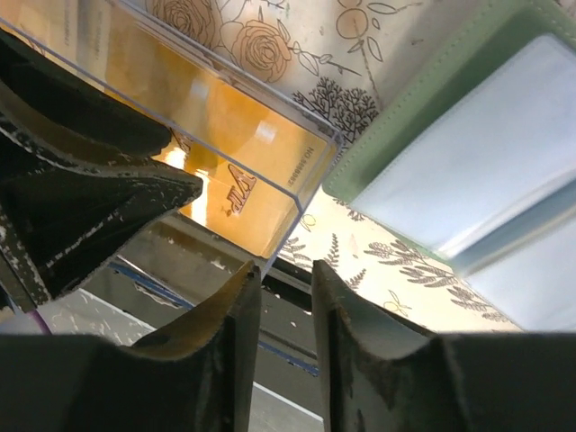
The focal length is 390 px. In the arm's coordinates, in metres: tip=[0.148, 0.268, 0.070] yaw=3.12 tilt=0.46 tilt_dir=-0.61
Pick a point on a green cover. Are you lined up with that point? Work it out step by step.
Green cover: pixel (508, 22)
Spot straight below the gripper: (326, 201)
Gap right in the image ≈ 0.056 m
Gap up in the image ≈ 0.080 m
Image right, in the arm's axes = (cos(yaw), sin(yaw)) = (cos(3.12), sin(3.12)) = (-1.000, 0.022)
Image up, in the arm's axes = (-sin(yaw), cos(yaw)) = (-0.022, -1.000)
Move = gap right × image right + gap up × image up = 0.056 × (-1.000, 0.022) + 0.080 × (-0.022, -1.000) = (-0.058, -0.079) m
Goal = tip + move = (0.148, 0.268) + (-0.058, -0.079) = (0.090, 0.189) m
Length of the move = √((-0.058)² + (-0.079)²) = 0.098 m
Lined up (within 0.02 m)? 0.098 ≥ 0.02, so no
